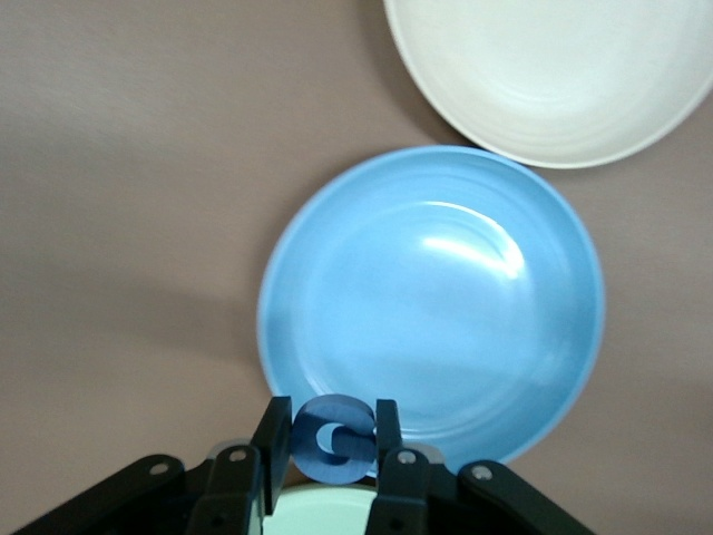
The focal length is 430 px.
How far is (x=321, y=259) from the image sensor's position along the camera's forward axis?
0.247 m

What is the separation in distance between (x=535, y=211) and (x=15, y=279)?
0.297m

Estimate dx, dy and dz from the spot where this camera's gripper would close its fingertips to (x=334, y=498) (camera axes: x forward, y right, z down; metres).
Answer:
(0.108, -0.006, 0.081)

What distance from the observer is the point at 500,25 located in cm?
23.8

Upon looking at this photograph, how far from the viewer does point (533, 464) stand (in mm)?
298

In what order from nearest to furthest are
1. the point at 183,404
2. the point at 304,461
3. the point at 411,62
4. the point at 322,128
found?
the point at 304,461
the point at 411,62
the point at 322,128
the point at 183,404

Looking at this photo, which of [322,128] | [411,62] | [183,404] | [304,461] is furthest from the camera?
[183,404]

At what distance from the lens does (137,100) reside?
0.756ft

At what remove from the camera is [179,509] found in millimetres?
107

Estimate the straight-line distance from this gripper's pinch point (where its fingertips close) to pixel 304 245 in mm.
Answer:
108

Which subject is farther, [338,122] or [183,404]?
[183,404]

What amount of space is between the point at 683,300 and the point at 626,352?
0.168 feet

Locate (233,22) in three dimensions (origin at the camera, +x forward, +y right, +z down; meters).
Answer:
(0.228, -0.067, -0.133)

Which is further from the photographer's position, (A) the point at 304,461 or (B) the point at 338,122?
(B) the point at 338,122

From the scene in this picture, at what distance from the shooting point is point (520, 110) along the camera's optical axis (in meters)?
0.246

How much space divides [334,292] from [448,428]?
0.372 ft

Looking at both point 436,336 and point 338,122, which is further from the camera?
point 436,336

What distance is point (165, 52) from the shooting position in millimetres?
228

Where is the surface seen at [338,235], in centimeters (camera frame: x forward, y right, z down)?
(24.5, -1.2, -2.1)

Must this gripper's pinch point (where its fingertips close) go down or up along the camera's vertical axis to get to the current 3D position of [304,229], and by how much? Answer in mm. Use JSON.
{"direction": "up", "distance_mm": 85}

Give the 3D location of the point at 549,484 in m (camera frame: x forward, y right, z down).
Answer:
(0.302, 0.134, 0.150)

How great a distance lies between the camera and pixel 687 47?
242 mm

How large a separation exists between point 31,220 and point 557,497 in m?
0.380

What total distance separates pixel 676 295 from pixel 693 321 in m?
0.024

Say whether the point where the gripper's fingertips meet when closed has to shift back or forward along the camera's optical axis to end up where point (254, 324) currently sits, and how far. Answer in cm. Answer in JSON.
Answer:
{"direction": "forward", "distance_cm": 9.6}

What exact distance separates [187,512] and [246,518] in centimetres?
2.7

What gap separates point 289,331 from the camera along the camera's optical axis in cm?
24.9
